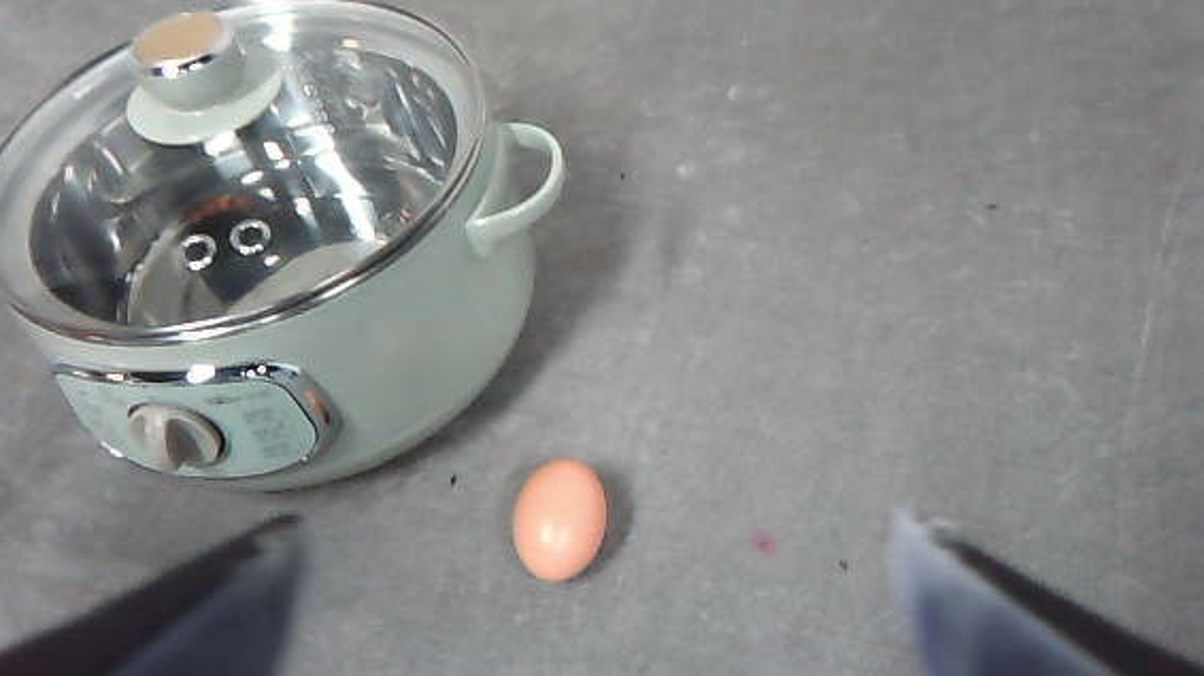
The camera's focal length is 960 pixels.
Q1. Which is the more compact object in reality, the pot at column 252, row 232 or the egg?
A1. egg

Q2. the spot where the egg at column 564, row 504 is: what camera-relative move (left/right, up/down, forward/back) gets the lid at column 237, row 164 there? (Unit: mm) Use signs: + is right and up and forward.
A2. (+178, -168, -79)

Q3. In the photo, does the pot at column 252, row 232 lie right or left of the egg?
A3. left

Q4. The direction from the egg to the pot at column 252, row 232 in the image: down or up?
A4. up

